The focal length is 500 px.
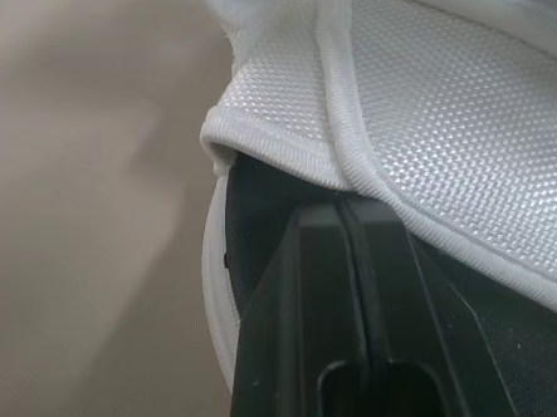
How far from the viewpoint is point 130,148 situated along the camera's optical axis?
0.430ft

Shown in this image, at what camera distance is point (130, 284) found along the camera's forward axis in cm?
10.4

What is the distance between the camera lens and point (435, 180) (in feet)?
0.291

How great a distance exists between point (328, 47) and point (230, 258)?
0.153ft

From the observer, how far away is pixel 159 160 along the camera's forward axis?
13.0 centimetres

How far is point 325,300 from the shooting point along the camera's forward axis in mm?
62

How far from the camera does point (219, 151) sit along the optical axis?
0.315ft

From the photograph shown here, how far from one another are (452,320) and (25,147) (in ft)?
0.360

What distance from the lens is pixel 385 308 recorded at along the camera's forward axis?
6.1 centimetres

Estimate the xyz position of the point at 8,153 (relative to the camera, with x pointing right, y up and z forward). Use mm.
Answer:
(-66, 13, 122)

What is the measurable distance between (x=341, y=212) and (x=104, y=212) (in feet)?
0.197

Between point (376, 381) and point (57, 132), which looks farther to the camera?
point (57, 132)

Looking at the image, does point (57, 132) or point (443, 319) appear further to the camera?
point (57, 132)

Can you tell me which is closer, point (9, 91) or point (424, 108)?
point (424, 108)

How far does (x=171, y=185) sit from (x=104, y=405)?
0.054 metres

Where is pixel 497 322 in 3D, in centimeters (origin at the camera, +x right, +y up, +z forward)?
(3.8, -2.0, 8.5)

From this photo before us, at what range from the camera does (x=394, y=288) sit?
6.4 centimetres

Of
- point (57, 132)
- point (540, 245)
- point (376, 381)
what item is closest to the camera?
point (376, 381)

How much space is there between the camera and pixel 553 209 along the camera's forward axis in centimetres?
9.2

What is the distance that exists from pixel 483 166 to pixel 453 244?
0.017 metres

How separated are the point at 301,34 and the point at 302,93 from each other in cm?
1.7

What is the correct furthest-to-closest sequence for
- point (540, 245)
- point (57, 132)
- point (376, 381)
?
point (57, 132), point (540, 245), point (376, 381)

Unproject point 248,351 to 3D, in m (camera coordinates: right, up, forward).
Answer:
(-0.004, -0.017, 0.061)
